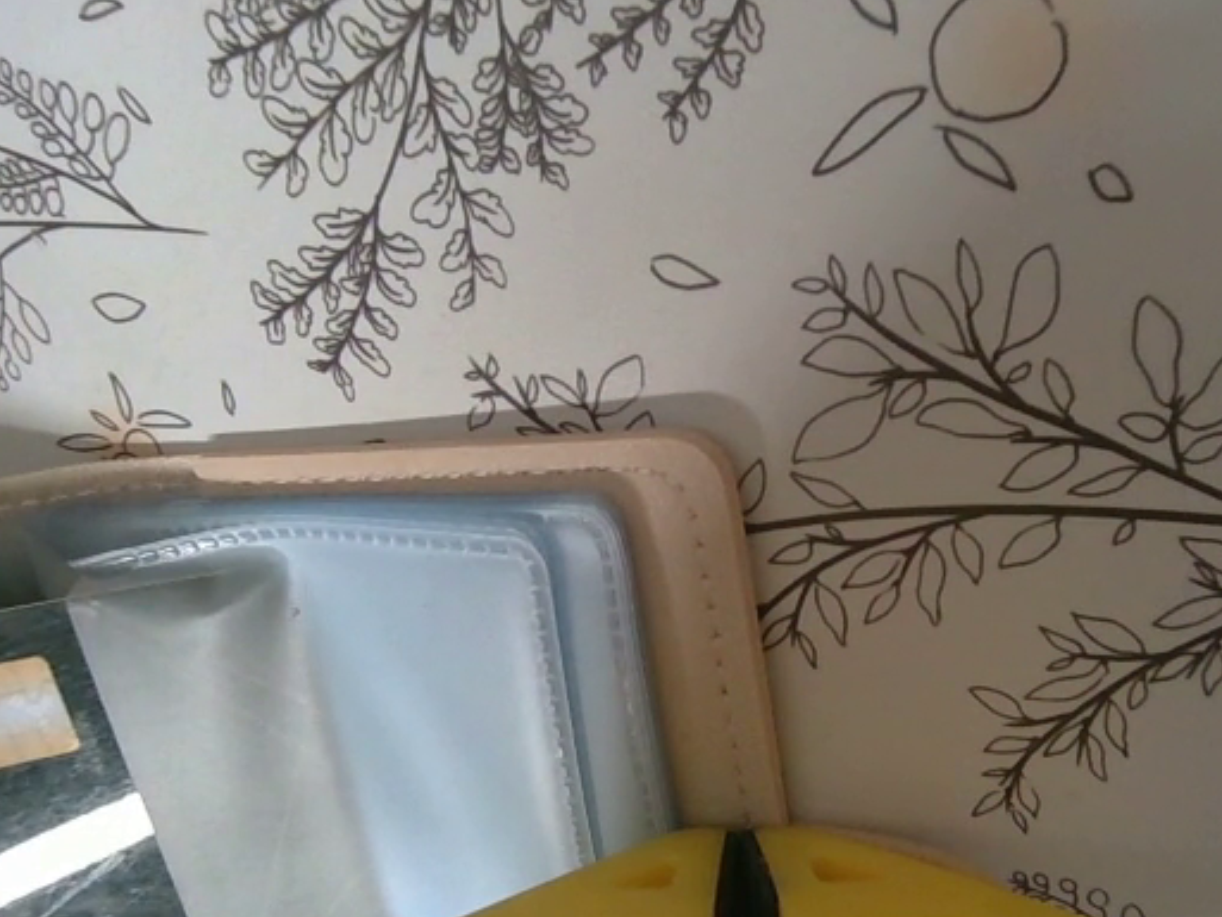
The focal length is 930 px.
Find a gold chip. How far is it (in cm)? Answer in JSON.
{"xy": [17, 710], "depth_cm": 10.3}
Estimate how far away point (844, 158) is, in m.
0.068
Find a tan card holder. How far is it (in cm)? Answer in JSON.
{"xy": [708, 618], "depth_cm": 8.4}
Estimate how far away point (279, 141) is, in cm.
8.1
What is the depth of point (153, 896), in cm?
11.3
